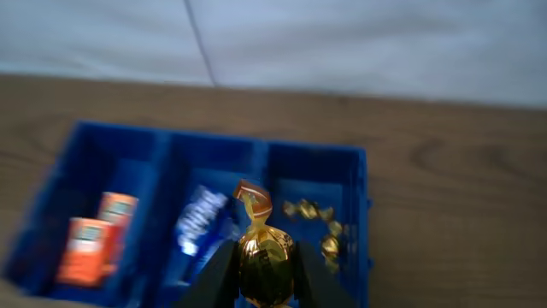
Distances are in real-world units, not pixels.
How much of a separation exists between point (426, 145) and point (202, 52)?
0.30m

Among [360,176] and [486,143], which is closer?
[360,176]

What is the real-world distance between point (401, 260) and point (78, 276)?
1.062 feet

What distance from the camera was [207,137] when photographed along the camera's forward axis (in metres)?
0.27

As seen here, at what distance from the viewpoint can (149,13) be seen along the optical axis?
29.5 cm

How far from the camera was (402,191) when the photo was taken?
325 mm

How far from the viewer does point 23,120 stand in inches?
15.46

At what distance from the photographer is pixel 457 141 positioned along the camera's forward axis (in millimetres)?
352

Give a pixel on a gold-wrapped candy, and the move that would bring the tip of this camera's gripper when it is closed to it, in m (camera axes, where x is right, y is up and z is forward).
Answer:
(263,249), offset (-0.003, 0.003, -0.015)

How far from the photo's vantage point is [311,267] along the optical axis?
0.07 meters

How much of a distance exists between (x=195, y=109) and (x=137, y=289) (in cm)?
23.3

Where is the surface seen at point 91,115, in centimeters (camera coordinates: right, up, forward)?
(-25.4, 5.9, 39.2)

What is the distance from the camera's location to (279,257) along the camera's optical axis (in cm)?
8.5

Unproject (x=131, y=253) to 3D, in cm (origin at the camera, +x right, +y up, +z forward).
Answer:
(-11.4, -7.9, 22.6)

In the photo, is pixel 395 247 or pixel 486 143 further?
pixel 486 143

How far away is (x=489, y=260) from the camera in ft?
0.94

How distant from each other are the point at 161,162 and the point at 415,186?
282 millimetres

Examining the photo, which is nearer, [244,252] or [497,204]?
[244,252]
